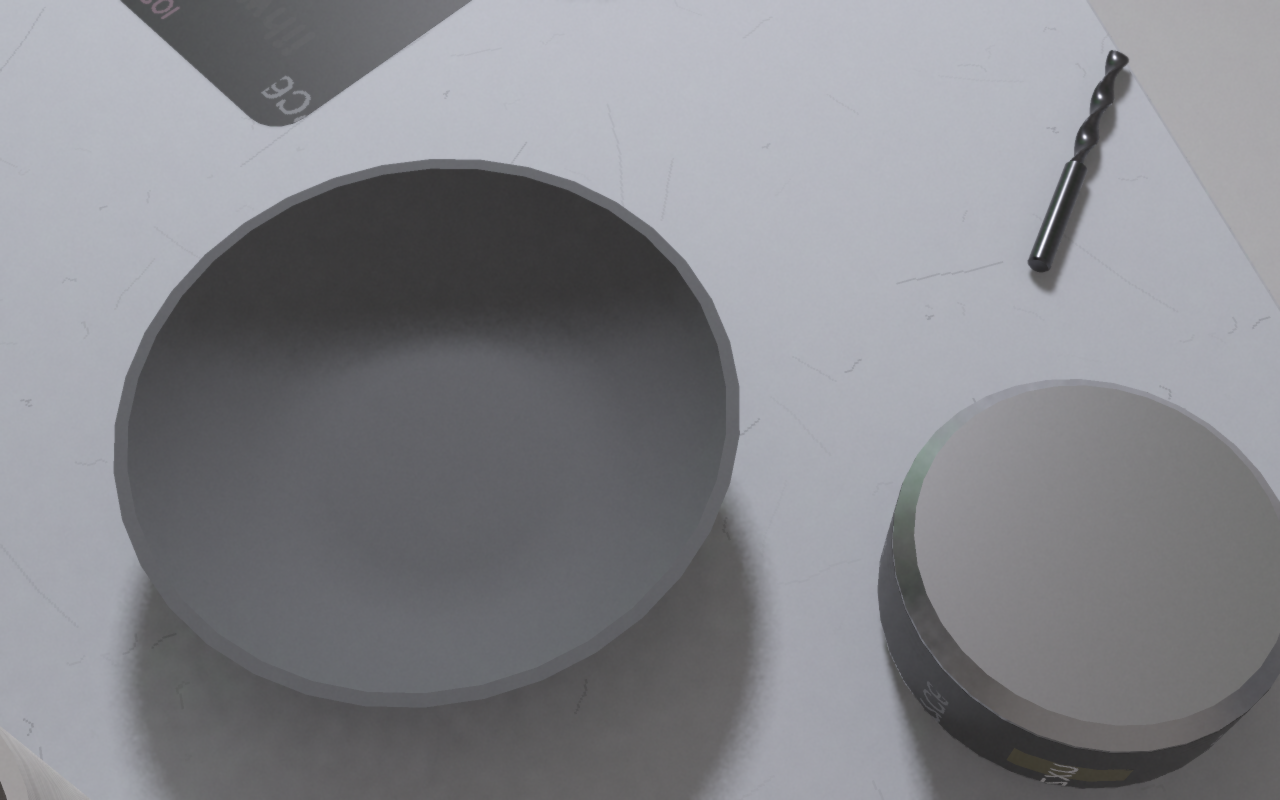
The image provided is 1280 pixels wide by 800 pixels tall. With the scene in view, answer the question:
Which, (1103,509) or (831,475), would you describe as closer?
(1103,509)

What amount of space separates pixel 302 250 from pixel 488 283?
0.046 meters

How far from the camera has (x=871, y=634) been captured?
13.61 inches

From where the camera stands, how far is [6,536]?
36.1 cm

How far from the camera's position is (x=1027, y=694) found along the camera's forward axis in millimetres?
302

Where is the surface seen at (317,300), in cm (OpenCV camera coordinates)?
(-8.0, -2.5, 37.7)

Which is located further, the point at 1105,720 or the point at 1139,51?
the point at 1139,51

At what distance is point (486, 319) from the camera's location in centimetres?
38.3

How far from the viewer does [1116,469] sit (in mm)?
326

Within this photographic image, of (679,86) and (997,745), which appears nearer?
(997,745)

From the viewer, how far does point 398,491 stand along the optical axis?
1.184ft

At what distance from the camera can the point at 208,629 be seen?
315 mm

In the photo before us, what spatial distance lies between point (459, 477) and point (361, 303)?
0.175 feet

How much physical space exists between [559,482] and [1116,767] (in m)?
0.138

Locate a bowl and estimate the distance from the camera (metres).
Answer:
(426, 433), 0.368 metres

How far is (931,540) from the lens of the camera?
1.045 ft

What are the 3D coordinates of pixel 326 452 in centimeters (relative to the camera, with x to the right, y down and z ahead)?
(-7.5, 1.3, 36.6)

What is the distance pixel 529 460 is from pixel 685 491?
0.142ft
